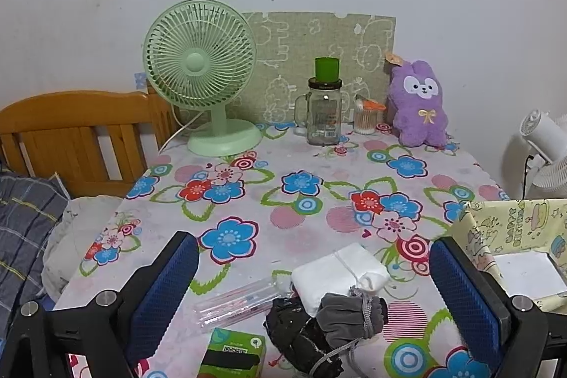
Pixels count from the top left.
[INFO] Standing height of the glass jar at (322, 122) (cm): 13.2
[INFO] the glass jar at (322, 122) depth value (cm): 65.7
